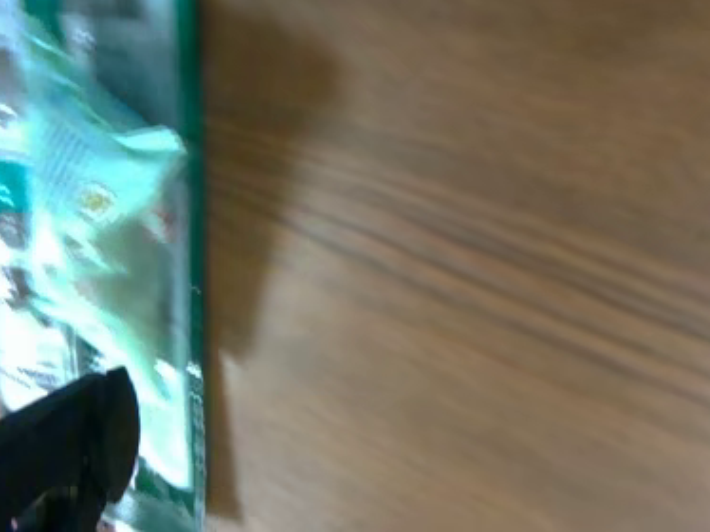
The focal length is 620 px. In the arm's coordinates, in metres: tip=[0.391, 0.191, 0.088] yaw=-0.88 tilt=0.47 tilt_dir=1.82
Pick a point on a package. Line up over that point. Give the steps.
Package: at (57, 8)
Spot straight below the gripper: (565, 236)
Offset right in the picture ≈ -0.186 m
Offset up in the picture ≈ 0.067 m
Picture right, in the arm's axes = (cos(yaw), sin(yaw)) = (cos(-0.88), sin(-0.88)) = (0.637, -0.771)
Picture up, in the arm's axes = (-sin(yaw), cos(yaw)) = (0.771, 0.637)
Move = offset right * picture right + offset up * picture up = -0.186 * (0.637, -0.771) + 0.067 * (0.771, 0.637) = (-0.067, 0.186) m
Goal = tip + move = (0.391, 0.191) + (-0.067, 0.186) = (0.324, 0.377) m
Length of the move = sqrt((-0.067)^2 + 0.186^2) = 0.198 m
Already lined up (within 0.02 m)? 0.198 >= 0.02, so no
